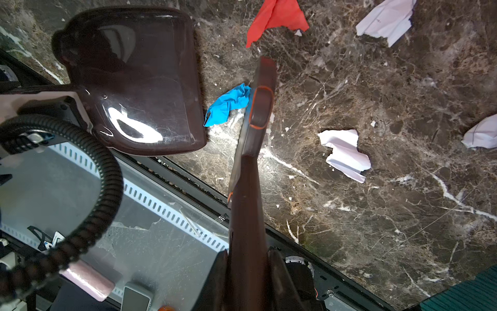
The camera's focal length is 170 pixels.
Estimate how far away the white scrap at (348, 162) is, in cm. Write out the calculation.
True size ≈ 7.8 cm
Edge pixels: (334, 130), (357, 181)
Size in the image = sqrt((357 - 334)^2 + (181 - 130)^2) = 56 px
Distance from the camera = focal length * true size / size in the image = 170 * 7.8 / 56 = 23.7 cm
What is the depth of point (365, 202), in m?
0.283
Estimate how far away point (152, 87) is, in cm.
23.3
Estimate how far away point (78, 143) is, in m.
0.108
